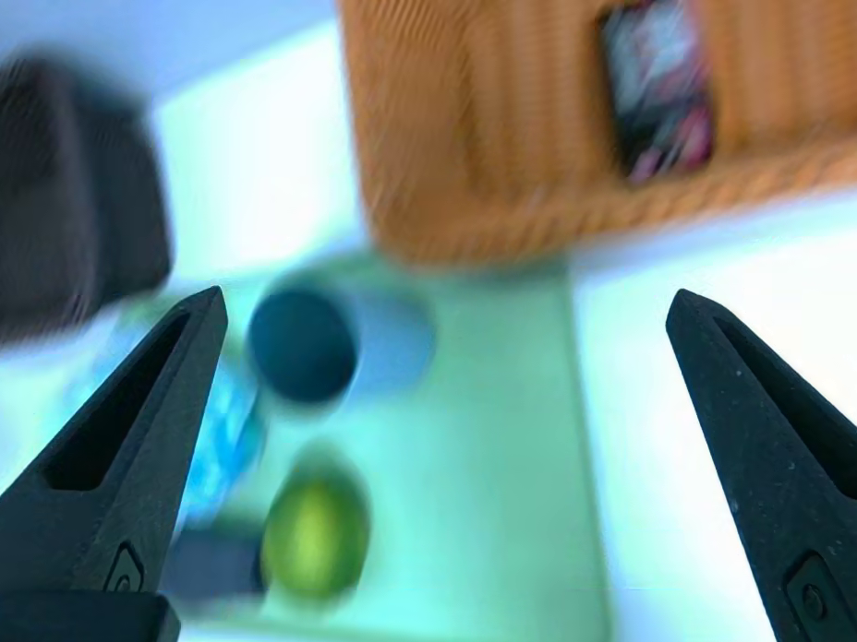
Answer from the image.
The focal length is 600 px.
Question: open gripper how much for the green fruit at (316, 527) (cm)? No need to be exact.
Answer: about 7 cm

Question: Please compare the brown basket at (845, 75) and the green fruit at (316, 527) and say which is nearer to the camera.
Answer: the brown basket

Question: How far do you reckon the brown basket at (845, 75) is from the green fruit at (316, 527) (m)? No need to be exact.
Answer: about 0.36 m

